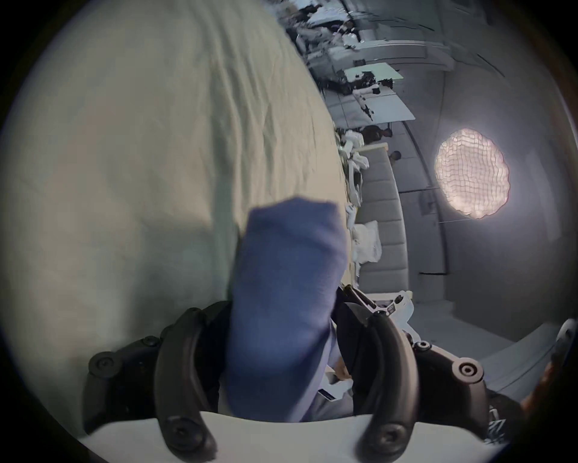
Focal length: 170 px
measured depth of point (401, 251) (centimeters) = 95.2
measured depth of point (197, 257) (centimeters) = 9.2
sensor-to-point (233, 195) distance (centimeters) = 12.5
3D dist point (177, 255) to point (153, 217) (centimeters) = 2.4
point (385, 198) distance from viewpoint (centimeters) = 107.3
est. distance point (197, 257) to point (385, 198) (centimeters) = 125.1
